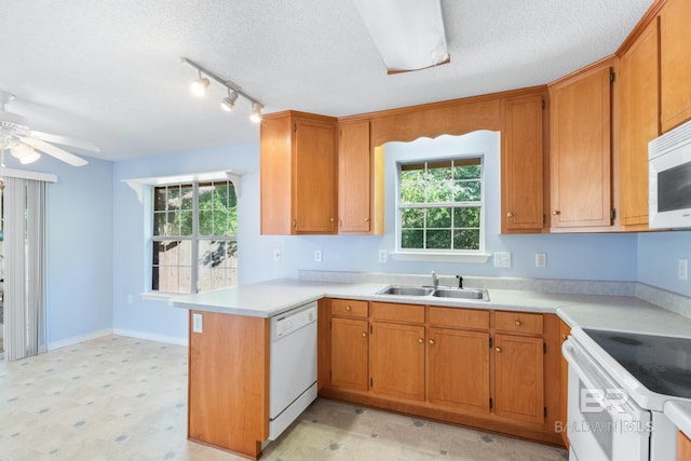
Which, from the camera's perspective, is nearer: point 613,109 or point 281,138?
point 613,109

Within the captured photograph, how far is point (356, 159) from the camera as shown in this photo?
2.75 meters

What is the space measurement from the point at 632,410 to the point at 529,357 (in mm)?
1128

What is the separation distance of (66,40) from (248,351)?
198 centimetres

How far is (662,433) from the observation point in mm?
875

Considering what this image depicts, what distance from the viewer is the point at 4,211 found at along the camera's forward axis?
3.36 m

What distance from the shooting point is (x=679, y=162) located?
1249 millimetres

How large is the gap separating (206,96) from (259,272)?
1886mm

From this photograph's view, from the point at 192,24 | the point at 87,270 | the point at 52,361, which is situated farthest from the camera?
the point at 87,270

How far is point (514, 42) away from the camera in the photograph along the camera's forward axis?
1688mm

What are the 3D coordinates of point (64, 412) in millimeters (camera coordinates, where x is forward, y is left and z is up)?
(2379, 2154, -1397)

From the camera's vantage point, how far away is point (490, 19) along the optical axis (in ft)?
4.92

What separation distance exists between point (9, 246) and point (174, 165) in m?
1.88

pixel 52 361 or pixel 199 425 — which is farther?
pixel 52 361

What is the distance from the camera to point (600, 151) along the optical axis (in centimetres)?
192

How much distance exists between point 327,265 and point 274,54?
6.39 feet

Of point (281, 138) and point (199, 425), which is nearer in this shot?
point (199, 425)

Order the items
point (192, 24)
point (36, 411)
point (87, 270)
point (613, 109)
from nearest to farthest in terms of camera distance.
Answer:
1. point (192, 24)
2. point (613, 109)
3. point (36, 411)
4. point (87, 270)

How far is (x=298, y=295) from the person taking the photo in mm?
2330

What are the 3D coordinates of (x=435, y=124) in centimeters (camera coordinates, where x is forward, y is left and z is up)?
(248, -72, 85)

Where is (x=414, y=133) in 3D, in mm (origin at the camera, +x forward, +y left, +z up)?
(2562, -566, 802)

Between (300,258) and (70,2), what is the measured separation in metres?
2.44

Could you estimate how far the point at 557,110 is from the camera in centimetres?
213
